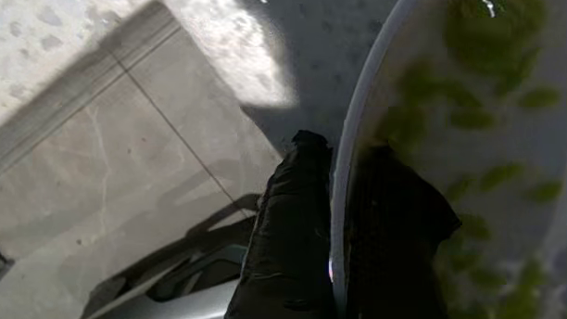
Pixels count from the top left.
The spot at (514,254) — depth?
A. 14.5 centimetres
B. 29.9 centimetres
A
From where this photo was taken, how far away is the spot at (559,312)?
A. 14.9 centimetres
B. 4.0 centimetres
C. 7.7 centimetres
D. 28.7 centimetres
A
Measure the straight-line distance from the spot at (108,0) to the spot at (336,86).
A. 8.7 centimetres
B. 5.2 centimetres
B
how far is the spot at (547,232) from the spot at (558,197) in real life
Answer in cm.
0.9 centimetres
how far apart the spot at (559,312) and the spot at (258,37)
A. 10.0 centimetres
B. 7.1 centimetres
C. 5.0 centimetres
A
